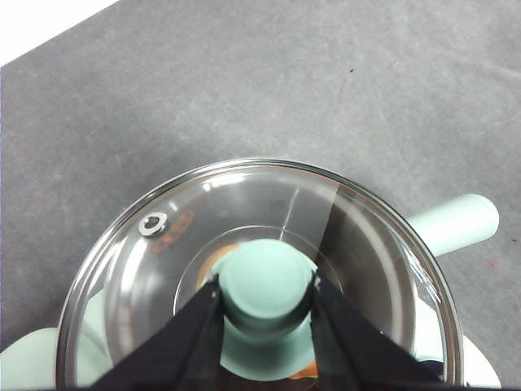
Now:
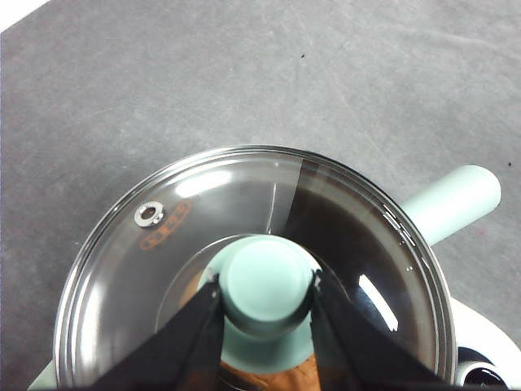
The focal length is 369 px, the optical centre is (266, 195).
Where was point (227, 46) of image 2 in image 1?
[282, 52]
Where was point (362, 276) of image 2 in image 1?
moved
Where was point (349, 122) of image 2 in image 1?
[384, 139]
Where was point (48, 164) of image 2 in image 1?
[111, 137]
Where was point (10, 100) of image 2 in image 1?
[88, 77]
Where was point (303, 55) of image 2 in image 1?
[351, 70]
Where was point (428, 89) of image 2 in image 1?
[469, 118]
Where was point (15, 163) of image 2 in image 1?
[84, 132]
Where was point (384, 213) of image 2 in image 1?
moved
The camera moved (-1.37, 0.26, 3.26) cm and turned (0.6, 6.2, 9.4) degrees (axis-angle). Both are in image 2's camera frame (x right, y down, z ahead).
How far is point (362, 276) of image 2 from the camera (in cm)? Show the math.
In image 1: it moved, so can't triangulate
Depth ~ 17.6 cm
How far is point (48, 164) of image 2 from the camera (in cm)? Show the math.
In image 1: (111, 137)
Lens distortion: small
Corrected for the turn = (111, 137) rotated by (-0.6, -6.2, -9.4) degrees = (54, 169)
Disparity in x = 54 - 48 = 6 px, too small to triangulate
Depth ~ 33.4 cm
